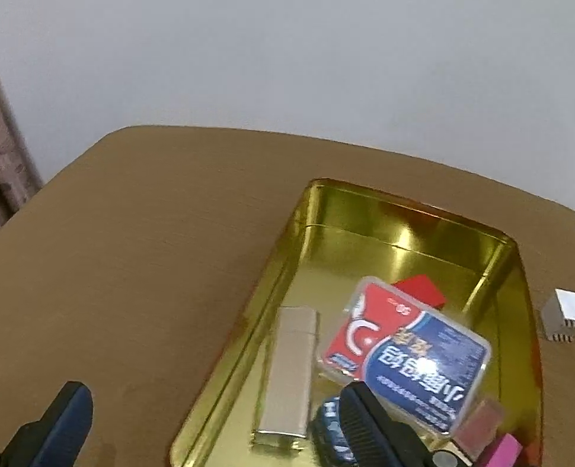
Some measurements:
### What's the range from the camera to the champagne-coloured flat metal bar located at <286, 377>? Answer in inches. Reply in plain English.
The camera sees the champagne-coloured flat metal bar located at <286, 377> at a depth of 6.9 inches.

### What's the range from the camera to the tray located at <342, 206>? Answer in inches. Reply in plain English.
The camera sees the tray located at <342, 206> at a depth of 11.2 inches.

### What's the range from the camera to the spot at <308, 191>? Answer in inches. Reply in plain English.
The camera sees the spot at <308, 191> at a depth of 10.6 inches.

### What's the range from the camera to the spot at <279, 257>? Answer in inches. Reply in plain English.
The camera sees the spot at <279, 257> at a depth of 9.0 inches.

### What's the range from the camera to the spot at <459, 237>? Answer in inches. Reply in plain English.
The camera sees the spot at <459, 237> at a depth of 10.4 inches.

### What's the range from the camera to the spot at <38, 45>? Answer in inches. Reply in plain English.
The camera sees the spot at <38, 45> at a depth of 17.0 inches.

